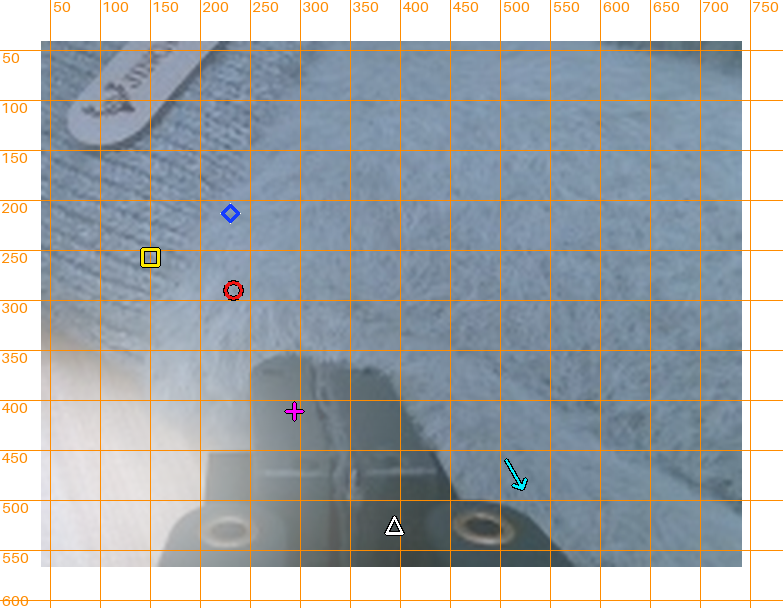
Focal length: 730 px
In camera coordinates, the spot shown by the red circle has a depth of 0.110 metres.
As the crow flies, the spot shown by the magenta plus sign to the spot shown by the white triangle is 0.019 metres.
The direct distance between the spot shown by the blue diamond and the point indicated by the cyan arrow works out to 0.066 metres.
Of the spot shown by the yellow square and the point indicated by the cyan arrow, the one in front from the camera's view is the point indicated by the cyan arrow.
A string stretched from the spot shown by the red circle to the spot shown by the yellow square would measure 0.018 metres.
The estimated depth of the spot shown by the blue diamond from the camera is 0.124 metres.
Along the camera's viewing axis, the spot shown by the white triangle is 0.074 metres out.
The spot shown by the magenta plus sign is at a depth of 0.085 metres.
